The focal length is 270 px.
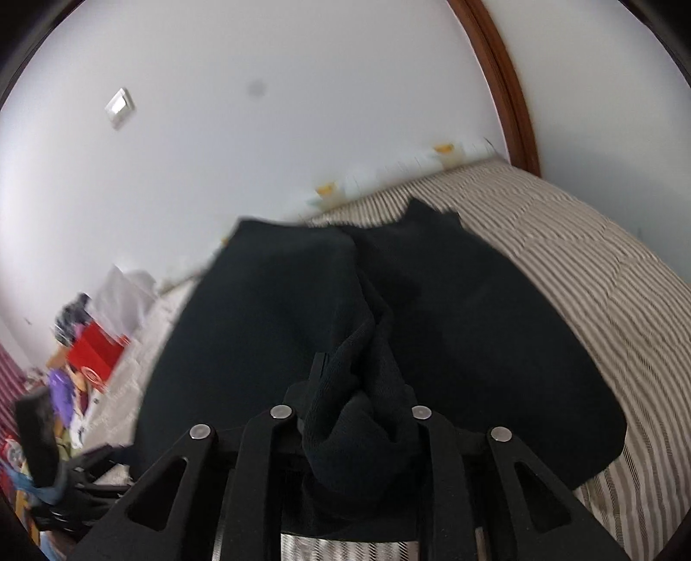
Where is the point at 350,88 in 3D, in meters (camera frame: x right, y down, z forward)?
(0.001, -0.406, 0.418)

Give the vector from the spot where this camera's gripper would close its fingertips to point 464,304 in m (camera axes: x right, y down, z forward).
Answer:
(0.088, -0.028, 0.069)

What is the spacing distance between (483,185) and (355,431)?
1.384 ft

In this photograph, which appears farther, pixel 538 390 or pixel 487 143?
pixel 487 143

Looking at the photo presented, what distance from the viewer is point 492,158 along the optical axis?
0.44 meters

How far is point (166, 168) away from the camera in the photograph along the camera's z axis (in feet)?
1.57

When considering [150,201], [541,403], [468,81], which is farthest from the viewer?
[150,201]

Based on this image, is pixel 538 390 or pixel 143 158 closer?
pixel 538 390

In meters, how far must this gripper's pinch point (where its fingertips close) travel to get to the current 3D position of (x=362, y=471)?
0.07

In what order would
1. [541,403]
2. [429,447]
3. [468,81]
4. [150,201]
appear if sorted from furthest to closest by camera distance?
1. [150,201]
2. [468,81]
3. [541,403]
4. [429,447]

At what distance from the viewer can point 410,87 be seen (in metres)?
0.41

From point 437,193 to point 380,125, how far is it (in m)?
0.20

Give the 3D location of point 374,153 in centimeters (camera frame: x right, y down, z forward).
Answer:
(5.0, -28.6, 49.4)

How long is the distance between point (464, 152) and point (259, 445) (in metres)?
0.55

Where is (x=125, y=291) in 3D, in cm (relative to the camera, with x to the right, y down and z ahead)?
(-64.5, -0.9, 57.8)

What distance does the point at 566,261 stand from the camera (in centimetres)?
19.4

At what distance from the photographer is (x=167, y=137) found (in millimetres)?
433

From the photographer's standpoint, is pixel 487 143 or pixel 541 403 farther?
pixel 487 143

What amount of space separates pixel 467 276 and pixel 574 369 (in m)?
0.12

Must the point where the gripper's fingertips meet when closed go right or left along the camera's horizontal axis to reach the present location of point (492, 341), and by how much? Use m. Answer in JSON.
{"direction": "right", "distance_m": 0.099}

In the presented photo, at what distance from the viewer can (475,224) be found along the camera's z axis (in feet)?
0.98

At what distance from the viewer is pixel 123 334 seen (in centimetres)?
57.3

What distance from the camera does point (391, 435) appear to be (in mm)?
76

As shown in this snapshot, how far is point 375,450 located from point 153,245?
30.34 inches

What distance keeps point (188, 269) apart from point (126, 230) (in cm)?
26.3

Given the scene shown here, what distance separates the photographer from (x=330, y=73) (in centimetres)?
39.8

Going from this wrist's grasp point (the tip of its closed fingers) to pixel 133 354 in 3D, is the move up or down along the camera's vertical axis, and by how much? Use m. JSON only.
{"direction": "down", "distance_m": 0.102}
